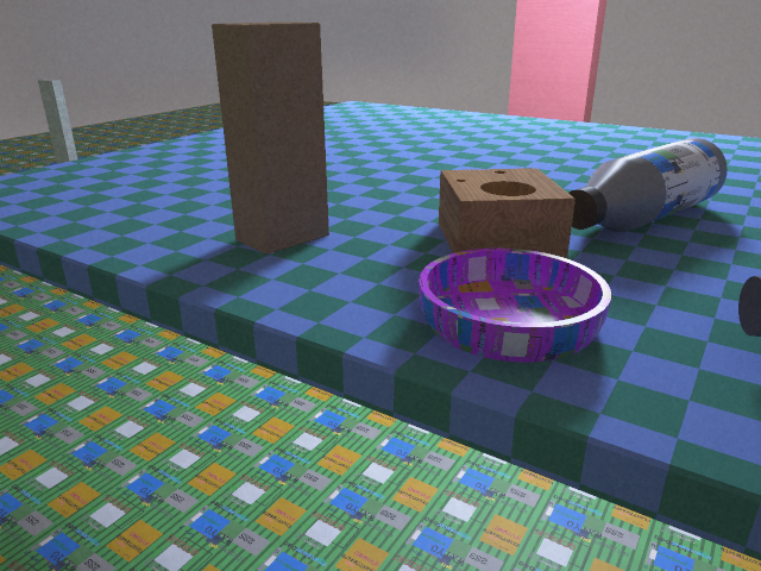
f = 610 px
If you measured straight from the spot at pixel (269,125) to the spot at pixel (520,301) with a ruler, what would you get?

21 centimetres.

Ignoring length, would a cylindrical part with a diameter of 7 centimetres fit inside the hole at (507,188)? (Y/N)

N.

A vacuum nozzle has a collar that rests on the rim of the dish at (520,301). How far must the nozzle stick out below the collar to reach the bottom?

2 centimetres.

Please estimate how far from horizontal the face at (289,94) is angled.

90°.

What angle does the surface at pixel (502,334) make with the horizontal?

87°.

